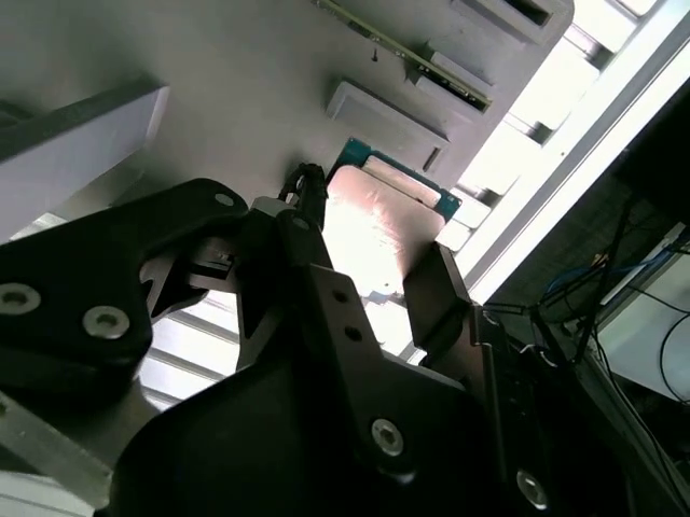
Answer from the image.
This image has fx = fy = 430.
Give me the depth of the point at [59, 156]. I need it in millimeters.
130 millimeters from the camera.

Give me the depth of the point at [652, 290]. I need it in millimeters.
1109 millimeters from the camera.

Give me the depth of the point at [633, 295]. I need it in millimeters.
1117 millimeters from the camera.

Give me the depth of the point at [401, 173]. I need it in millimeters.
142 millimeters from the camera.

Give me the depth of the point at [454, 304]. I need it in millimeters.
131 millimeters from the camera.

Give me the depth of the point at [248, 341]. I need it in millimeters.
103 millimeters from the camera.

